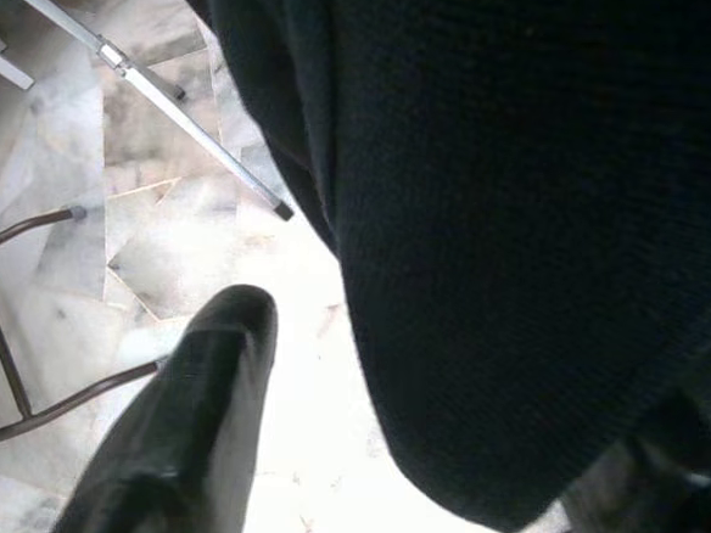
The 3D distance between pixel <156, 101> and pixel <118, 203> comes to 34.8 centimeters.
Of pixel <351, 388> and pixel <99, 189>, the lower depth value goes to pixel <351, 388>.
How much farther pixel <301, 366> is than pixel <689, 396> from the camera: 76.2 centimeters.
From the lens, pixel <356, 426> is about 77.6 centimeters away.
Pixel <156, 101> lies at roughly 79.2 centimeters from the camera.
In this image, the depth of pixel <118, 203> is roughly 105.4 centimeters.
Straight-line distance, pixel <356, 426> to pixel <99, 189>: 77.4 centimeters.
